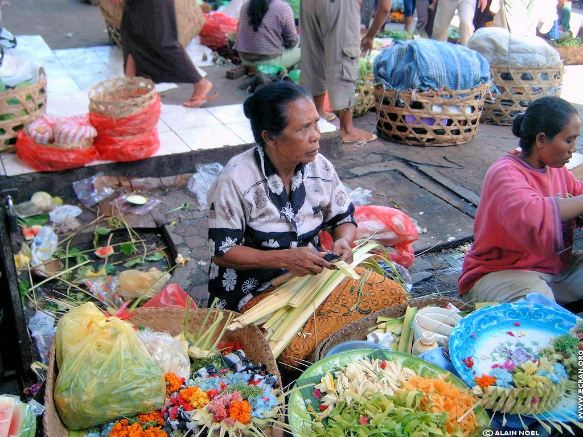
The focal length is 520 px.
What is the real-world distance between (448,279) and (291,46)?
4.36 metres

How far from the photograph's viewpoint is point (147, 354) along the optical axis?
1.86 metres

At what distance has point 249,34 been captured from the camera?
21.5 ft

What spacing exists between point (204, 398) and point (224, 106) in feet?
14.7

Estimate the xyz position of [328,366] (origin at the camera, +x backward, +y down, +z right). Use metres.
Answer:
(-1.96, 0.55, 0.14)

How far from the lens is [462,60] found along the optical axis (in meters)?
5.29

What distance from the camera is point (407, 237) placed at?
334cm

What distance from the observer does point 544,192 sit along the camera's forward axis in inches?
101

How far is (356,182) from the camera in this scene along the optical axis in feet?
15.8

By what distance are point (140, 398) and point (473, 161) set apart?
447 centimetres

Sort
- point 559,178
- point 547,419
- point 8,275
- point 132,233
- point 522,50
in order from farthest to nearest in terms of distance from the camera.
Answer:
point 522,50
point 132,233
point 559,178
point 8,275
point 547,419

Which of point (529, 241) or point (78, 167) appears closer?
point (529, 241)

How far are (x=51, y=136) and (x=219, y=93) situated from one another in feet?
8.36

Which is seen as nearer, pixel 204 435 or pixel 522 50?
pixel 204 435

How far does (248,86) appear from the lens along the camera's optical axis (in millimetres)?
6461

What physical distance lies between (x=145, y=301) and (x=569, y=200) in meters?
2.42

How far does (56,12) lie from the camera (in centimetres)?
1066

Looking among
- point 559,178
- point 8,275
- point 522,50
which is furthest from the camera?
point 522,50

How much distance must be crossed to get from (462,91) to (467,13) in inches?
122

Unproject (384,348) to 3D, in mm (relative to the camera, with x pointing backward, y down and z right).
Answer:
(-2139, 532, 381)

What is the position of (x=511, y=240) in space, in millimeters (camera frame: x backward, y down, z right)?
(-2576, 111, 1084)

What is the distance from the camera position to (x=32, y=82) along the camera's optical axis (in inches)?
177

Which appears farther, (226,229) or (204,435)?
(226,229)
